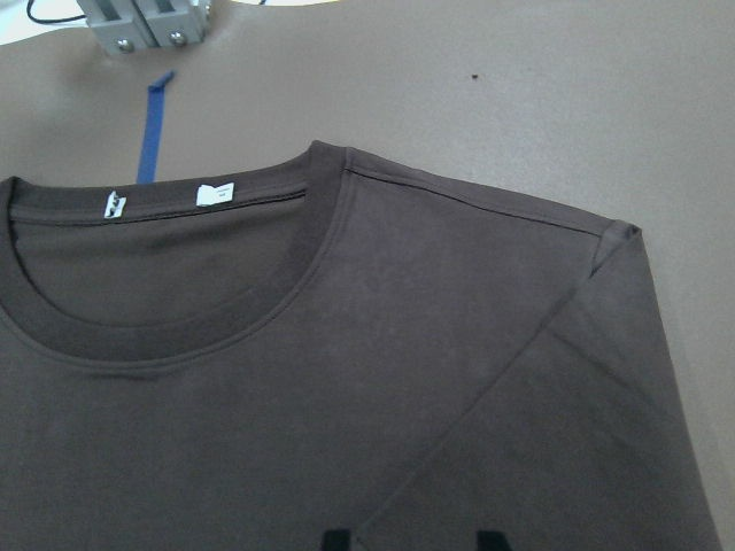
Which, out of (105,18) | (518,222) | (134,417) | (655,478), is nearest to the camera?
(655,478)

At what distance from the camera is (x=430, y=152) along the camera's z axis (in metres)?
0.28

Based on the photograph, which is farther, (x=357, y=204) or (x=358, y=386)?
(x=357, y=204)

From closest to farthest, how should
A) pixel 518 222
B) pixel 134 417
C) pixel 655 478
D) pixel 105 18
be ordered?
1. pixel 655 478
2. pixel 134 417
3. pixel 518 222
4. pixel 105 18

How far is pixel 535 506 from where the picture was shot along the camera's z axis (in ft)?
0.68

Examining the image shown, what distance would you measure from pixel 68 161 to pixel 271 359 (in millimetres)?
176

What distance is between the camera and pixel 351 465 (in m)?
0.22

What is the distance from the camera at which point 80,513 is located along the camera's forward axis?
0.725ft

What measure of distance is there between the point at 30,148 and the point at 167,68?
0.09 metres

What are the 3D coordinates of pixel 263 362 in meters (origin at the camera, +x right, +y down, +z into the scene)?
(-0.048, 0.040, 0.241)

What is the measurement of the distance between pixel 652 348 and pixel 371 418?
0.407ft

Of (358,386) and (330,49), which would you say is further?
(330,49)

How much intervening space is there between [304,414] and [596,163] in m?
0.19

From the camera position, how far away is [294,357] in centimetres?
24.1

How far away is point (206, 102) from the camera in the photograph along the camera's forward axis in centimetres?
31.2

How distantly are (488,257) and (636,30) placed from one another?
0.566 feet

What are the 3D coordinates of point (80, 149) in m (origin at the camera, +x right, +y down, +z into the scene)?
(-0.166, -0.072, 0.307)

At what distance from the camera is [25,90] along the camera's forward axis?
0.33m

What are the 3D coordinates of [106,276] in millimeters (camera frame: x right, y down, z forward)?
(-133, 1, 269)

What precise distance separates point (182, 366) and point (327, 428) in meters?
0.07

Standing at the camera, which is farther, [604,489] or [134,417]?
[134,417]

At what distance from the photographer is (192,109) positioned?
0.31 meters

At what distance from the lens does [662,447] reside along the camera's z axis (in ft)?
0.69
